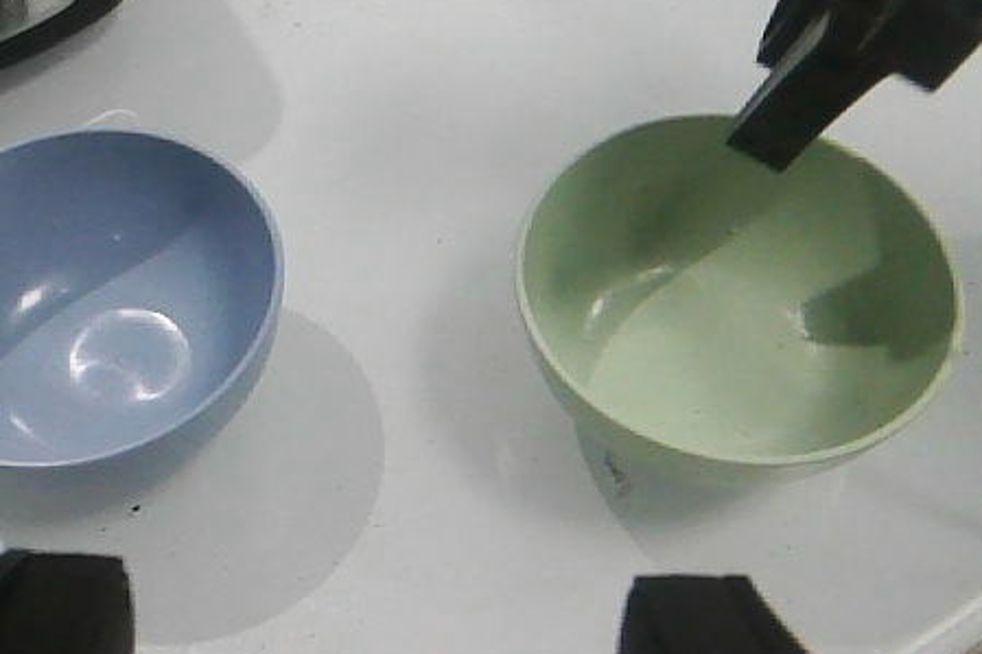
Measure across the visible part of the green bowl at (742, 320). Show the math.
True span ~ 13.0 cm
Opposite edges: (519, 297), (959, 297)
Apparent span = 959 - 519 = 440 px
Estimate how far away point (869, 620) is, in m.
0.334
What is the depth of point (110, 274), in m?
0.406
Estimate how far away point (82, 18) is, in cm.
46.8
